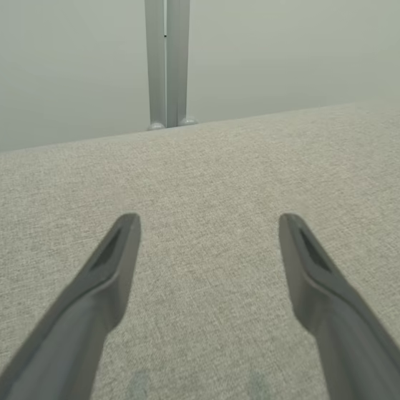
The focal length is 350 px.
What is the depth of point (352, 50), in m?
0.745
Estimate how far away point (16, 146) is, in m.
0.585
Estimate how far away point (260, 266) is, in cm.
19.1
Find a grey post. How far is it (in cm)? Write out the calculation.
Position in the image: (173, 45)
Edge pixels: (146, 44), (188, 44)
Size in pixels = 188 - 146 = 42 px
Actual size ~ 7.3 cm
Depth = focal length * actual size / size in pixels = 350 * 7.3 / 42 = 60.8 cm
